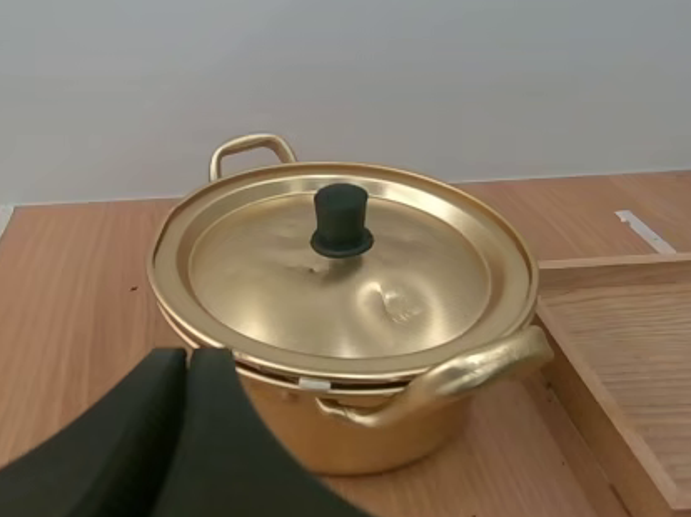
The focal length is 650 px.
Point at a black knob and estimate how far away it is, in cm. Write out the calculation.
Pixel: (339, 239)
Endpoints: (342, 184), (342, 257)
Apparent size = 257 - 184 = 73 px
True size ≈ 3.2 cm
Distance from the camera = focal length * true size / apparent size = 650 * 3.2 / 73 = 28.5 cm
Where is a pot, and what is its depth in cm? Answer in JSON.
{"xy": [369, 294], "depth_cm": 26.2}
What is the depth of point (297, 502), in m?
0.07
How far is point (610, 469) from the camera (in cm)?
26.7
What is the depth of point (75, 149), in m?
0.48
